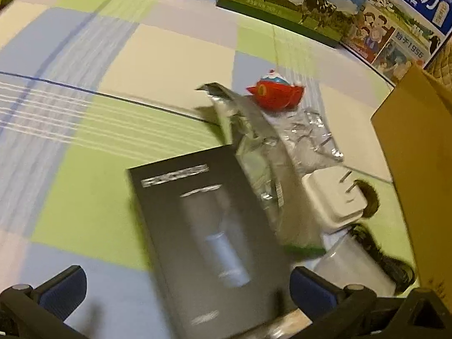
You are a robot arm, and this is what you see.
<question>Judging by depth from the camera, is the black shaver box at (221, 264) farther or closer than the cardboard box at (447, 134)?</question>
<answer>Closer.</answer>
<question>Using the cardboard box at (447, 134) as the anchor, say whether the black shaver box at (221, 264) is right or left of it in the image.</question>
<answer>Left.</answer>
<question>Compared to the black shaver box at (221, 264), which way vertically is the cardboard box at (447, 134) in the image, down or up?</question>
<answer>Up.</answer>
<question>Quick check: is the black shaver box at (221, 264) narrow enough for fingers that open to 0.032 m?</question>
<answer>Nope.</answer>
